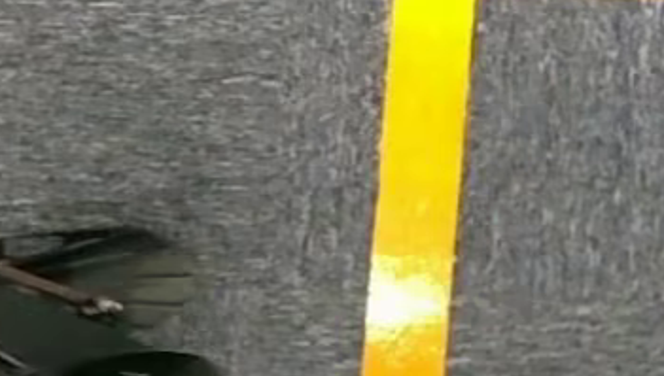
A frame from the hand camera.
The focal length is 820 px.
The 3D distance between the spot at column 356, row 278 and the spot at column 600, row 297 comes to 13.5 centimetres.
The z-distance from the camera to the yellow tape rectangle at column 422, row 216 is 44.3 centimetres.
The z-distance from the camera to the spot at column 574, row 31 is 41.7 centimetres.
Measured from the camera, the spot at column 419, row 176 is 43.8 centimetres away.
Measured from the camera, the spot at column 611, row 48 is 41.8 centimetres away.
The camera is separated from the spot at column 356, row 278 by 45.1 centimetres.
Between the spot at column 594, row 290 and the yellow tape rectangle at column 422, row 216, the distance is 10.4 centimetres.
